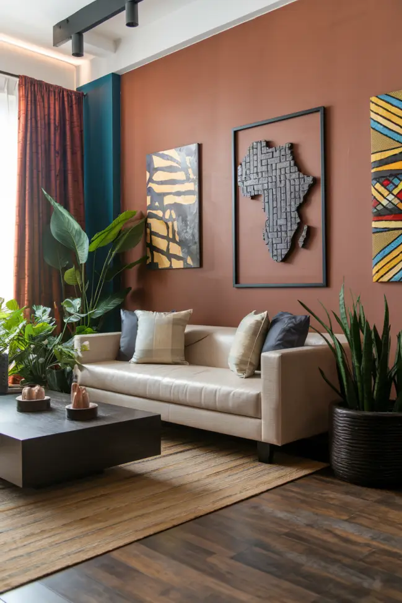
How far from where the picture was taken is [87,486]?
8.50ft

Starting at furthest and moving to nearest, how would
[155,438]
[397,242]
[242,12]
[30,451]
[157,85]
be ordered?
1. [157,85]
2. [242,12]
3. [397,242]
4. [155,438]
5. [30,451]

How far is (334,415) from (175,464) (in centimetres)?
86

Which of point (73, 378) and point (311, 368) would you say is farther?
point (73, 378)

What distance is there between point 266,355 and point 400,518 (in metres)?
0.97

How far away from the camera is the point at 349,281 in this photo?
356 cm

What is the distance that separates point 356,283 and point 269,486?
150 cm

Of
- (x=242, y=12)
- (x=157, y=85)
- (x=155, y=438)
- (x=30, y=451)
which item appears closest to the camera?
(x=30, y=451)

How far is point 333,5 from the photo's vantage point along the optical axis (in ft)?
11.9

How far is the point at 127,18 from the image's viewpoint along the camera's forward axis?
386 cm

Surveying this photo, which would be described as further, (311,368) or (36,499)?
(311,368)

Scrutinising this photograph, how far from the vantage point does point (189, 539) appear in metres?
2.03

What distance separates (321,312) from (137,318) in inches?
53.4

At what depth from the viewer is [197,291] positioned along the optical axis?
453cm

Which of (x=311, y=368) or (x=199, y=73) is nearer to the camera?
(x=311, y=368)

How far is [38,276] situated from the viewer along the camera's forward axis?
500 centimetres

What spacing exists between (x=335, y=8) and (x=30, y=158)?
280 cm

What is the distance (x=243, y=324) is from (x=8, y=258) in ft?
8.18

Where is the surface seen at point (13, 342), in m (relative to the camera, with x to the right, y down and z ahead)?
(-1.45, 0.31, 4.36)

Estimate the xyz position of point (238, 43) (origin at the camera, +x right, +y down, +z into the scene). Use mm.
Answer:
(281, -1926, 4195)

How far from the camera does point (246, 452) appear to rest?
317 cm

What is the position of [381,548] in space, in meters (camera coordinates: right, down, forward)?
(0.63, 0.86, 1.96)

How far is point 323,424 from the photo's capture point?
10.2ft
